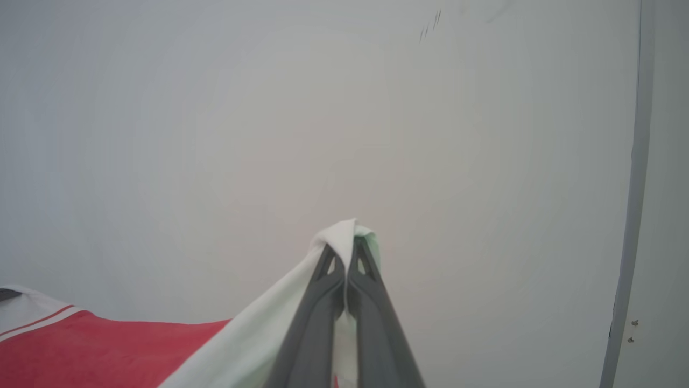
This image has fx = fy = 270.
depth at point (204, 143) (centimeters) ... 50
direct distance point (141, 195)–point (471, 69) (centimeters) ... 68
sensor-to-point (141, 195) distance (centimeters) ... 59
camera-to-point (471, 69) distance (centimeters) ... 36
